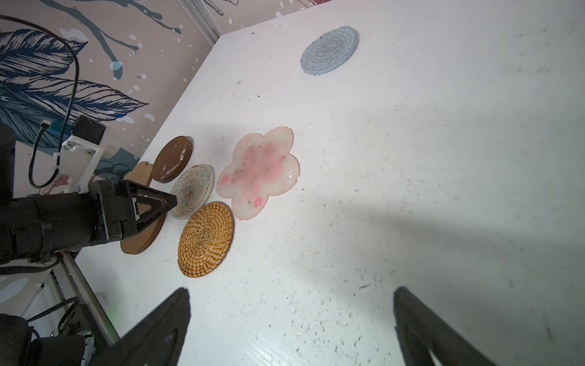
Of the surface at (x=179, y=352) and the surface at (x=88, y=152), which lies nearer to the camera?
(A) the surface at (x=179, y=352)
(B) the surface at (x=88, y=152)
A
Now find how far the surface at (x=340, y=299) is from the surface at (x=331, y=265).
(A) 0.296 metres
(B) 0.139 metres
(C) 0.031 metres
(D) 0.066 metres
C
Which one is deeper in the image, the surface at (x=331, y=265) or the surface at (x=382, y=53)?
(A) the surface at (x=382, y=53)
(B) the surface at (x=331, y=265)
A
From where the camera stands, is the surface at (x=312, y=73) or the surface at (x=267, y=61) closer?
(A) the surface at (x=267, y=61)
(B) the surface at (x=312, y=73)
B
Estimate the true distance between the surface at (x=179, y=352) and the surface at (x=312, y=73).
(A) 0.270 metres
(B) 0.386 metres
B
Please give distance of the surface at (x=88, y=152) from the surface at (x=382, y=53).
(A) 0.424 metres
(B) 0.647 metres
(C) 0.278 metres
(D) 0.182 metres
A
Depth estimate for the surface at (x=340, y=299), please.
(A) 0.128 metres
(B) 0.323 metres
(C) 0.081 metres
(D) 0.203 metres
D
